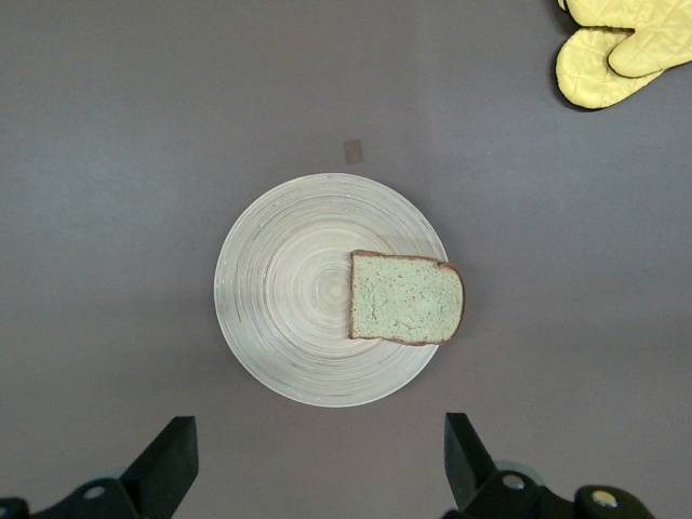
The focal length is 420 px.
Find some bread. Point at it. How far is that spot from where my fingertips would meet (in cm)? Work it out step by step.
Where the fingertips would meet: at (323, 422), depth ≈ 16.4 cm
Bread: at (406, 297), depth ≈ 52.1 cm
Forward = object depth - fingertip depth = 52.1 - 16.4 = 35.7 cm
Right of the fingertips ≈ 8.1 cm
Down from the fingertips ≈ -2.0 cm
Distance = √(forward² + right² + down²) = √(35.7² + 8.1² + (-2.0)²) = 36.7 cm
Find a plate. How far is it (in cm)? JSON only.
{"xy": [293, 302], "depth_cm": 56.4}
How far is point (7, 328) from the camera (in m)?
0.594
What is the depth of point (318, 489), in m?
0.601
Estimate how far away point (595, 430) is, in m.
0.569
